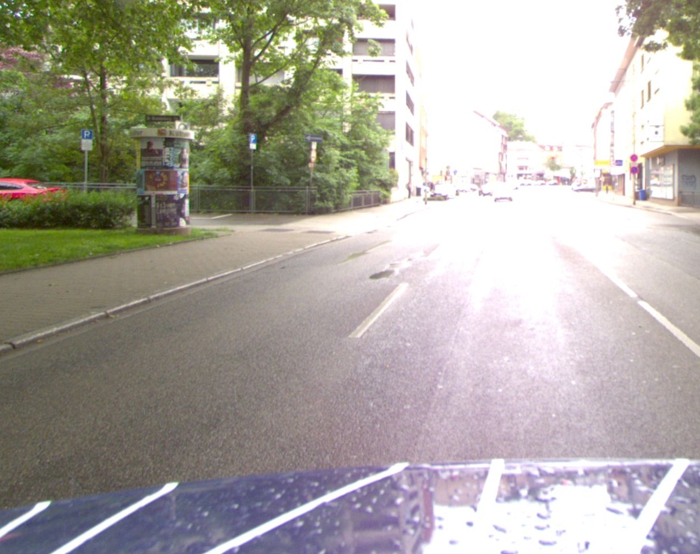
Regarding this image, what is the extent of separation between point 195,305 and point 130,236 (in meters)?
8.11

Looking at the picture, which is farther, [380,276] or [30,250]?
[30,250]

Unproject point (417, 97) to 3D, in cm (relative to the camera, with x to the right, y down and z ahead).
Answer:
(768, -2028, 6043)

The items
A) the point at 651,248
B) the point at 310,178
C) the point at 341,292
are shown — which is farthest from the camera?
the point at 310,178

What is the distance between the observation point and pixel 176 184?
51.4ft

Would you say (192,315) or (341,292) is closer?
(192,315)

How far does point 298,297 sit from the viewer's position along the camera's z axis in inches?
351

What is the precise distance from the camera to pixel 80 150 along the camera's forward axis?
29078 mm

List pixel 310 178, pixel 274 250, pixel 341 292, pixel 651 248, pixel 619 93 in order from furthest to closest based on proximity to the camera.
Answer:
1. pixel 619 93
2. pixel 310 178
3. pixel 274 250
4. pixel 651 248
5. pixel 341 292

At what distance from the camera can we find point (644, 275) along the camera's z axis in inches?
338

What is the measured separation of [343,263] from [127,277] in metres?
3.77

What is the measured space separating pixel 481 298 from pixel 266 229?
13.5 m

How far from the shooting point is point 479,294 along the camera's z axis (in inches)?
322

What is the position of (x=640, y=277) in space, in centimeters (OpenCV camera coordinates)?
(489, 9, 844)

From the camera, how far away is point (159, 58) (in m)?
19.1

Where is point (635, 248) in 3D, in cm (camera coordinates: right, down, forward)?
(692, -57, 1213)

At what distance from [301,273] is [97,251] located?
15.4ft

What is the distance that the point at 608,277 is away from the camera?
28.1 ft

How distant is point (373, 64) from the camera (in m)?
44.8

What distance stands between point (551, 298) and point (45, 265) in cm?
890

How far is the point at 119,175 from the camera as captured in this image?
107 ft

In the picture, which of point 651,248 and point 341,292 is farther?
point 651,248

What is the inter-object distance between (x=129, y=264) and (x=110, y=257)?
548 mm
